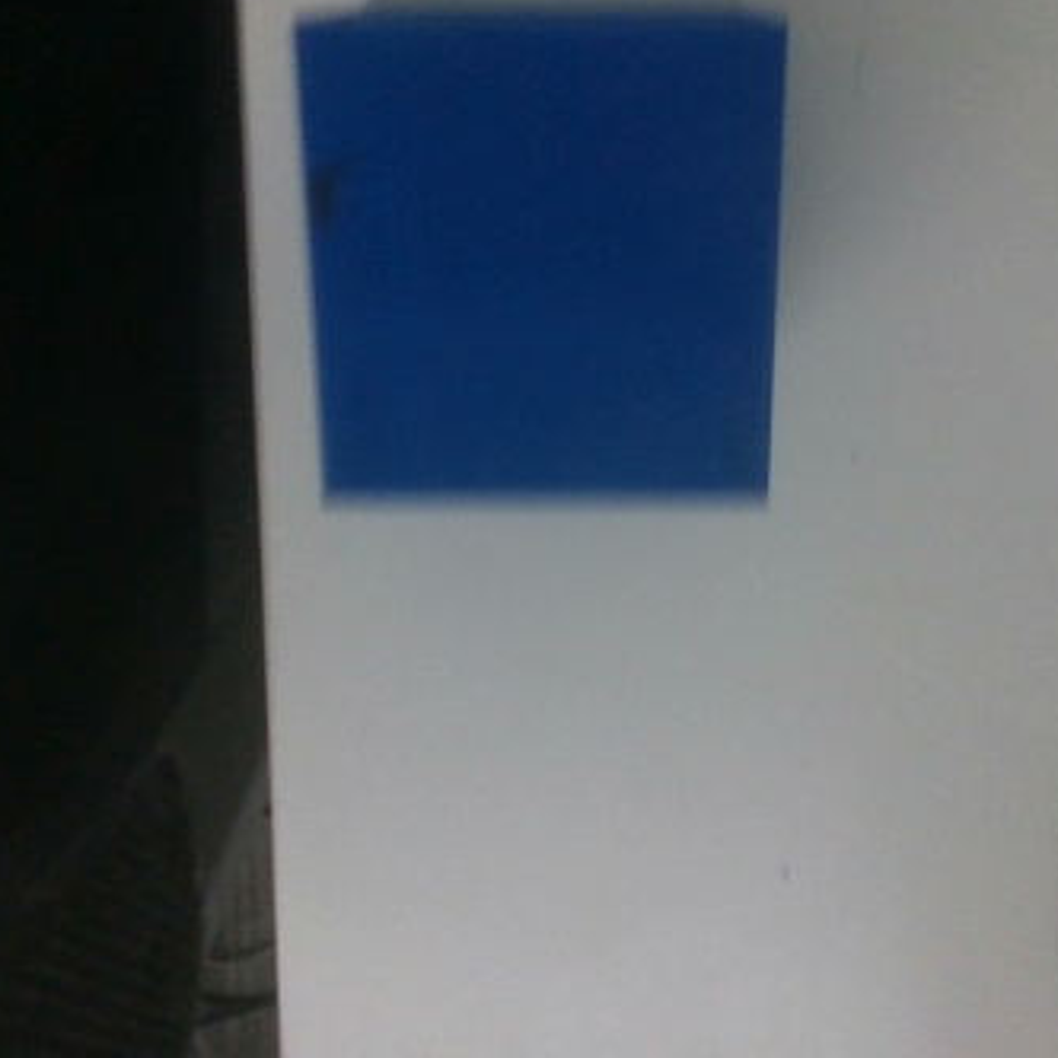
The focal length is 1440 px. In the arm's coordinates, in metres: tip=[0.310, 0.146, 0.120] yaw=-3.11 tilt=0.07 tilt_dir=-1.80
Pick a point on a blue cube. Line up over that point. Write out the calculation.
Blue cube: pixel (543, 148)
Going straight down, the gripper lands at: (608, 485)
Error right in the image ~ -0.007 m
Error up in the image ~ 0.054 m
Image right, in the arm's axes = (cos(yaw), sin(yaw)) = (cos(-3.11), sin(-3.11)) = (-1.000, -0.032)
Image up, in the arm's axes = (-sin(yaw), cos(yaw)) = (0.032, -1.000)
Move = error right * image right + error up * image up = -0.007 * (-1.000, -0.032) + 0.054 * (0.032, -1.000) = (0.009, -0.054) m
Goal = tip + move = (0.310, 0.146) + (0.009, -0.054) = (0.319, 0.092) m
Length of the move = sqrt(0.009**2 + (-0.054)**2) = 0.055 m
Lined up already (within 0.02 m)? 0.055 >= 0.02, so no
